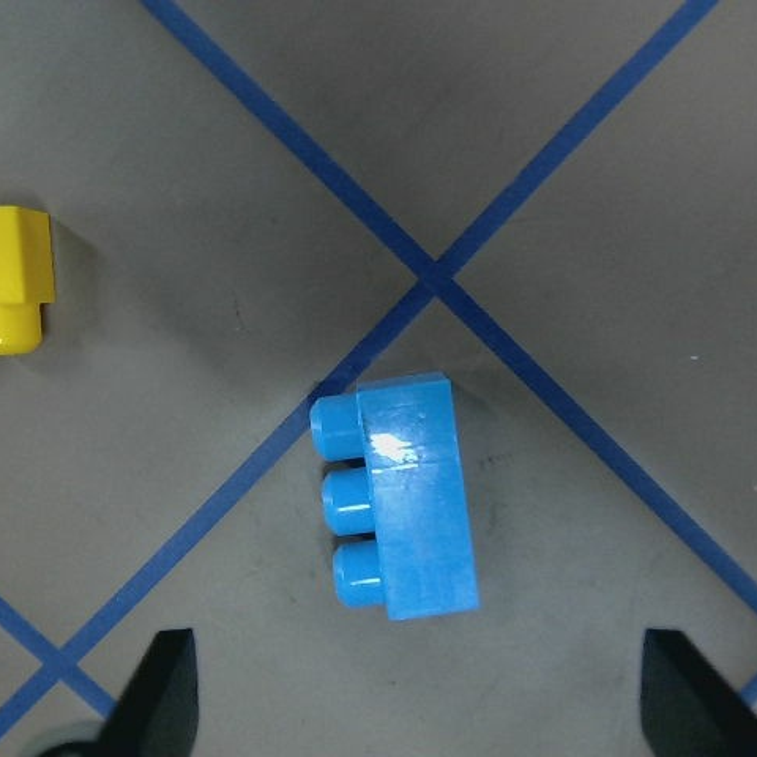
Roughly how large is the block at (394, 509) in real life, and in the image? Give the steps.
Real size: about 9.5 cm
Edges: (377, 382), (409, 616)
Size in pixels = sqrt((409 - 377)^2 + (616 - 382)^2) = 236 px
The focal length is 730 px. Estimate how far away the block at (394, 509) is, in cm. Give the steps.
Distance = focal length * real size / size in pixels = 730 * 9.5 / 236 = 29.4 cm
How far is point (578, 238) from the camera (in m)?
0.312
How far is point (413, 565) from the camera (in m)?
0.291
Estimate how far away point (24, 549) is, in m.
0.324
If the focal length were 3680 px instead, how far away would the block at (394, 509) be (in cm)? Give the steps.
Distance = focal length * real size / size in pixels = 3680 * 9.5 / 236 = 148.1 cm
